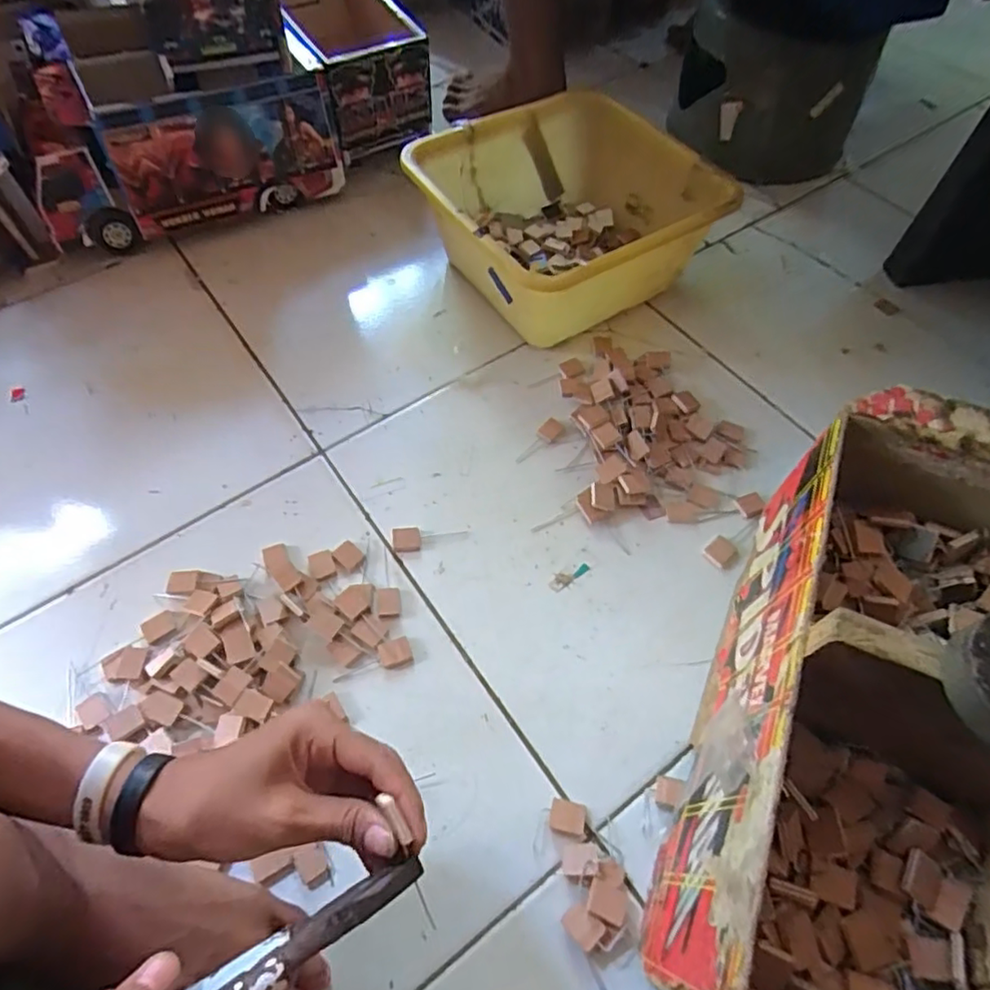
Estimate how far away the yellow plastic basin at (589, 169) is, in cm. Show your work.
Opposite edges: (448, 263), (686, 146)
Physical size ~ 29.3 cm
Apparent size = sqrt((686 - 448)**2 + (263 - 146)**2) = 265 px
Focal length ~ 610 px
Distance from the camera = focal length * physical size / apparent size = 610 * 29.3 / 265 = 67.4 cm
